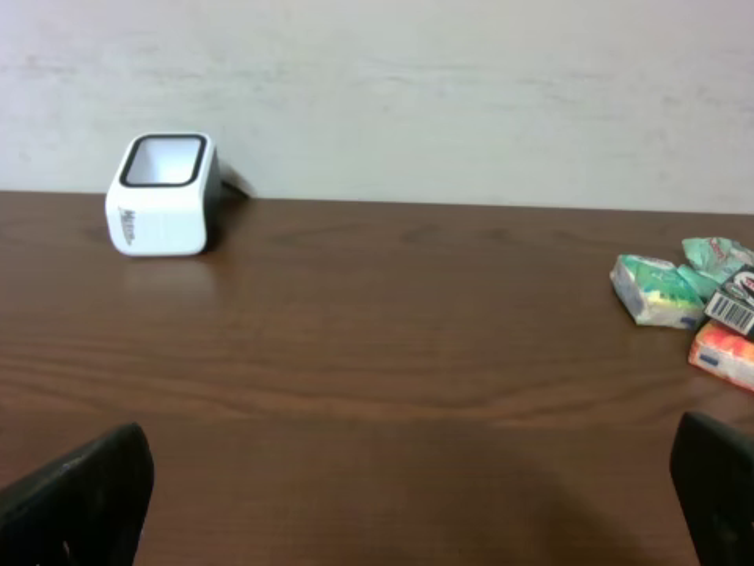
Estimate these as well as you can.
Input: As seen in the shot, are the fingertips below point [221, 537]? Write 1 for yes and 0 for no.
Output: 0
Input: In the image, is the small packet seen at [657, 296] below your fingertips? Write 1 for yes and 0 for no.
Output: 0
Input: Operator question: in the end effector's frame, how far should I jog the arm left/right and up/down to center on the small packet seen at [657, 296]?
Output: right: 0.201m, down: 0.109m
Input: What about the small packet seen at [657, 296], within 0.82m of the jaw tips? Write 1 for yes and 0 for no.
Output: 1
